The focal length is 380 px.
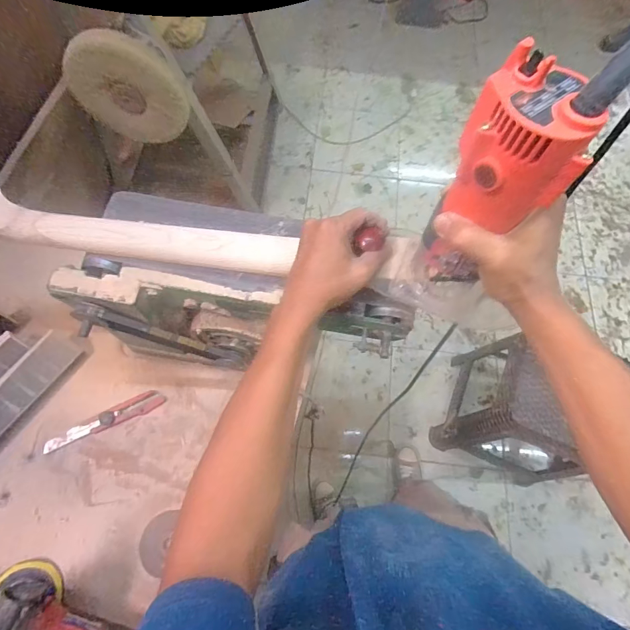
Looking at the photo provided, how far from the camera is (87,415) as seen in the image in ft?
2.160

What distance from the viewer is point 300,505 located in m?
1.234

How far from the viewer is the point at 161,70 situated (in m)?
0.815

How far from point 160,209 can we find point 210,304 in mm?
149

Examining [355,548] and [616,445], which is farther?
[355,548]

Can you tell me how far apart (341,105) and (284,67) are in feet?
1.214

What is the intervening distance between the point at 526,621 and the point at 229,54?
82.02 inches

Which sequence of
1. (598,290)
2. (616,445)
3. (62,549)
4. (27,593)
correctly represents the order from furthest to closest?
1. (598,290)
2. (62,549)
3. (27,593)
4. (616,445)

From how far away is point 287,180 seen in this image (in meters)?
1.686

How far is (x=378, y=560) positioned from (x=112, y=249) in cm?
45.2

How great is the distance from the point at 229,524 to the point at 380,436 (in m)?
1.092

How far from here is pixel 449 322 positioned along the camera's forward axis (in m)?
1.455

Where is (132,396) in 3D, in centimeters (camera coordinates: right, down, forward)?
(-32.0, 14.4, 66.9)

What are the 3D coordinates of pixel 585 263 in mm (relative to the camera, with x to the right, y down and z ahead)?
(1105, -210, 1557)

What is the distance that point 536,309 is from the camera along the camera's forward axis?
317 mm

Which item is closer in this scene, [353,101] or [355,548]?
[355,548]

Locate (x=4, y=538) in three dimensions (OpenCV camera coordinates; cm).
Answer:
(-46.8, 33.7, 57.6)

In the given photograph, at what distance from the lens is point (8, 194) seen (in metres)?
0.897

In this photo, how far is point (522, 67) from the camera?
233mm

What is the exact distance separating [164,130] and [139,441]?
0.755 meters

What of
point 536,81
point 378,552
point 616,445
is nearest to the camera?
point 536,81

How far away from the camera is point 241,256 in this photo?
44.6cm

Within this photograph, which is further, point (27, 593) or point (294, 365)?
point (27, 593)
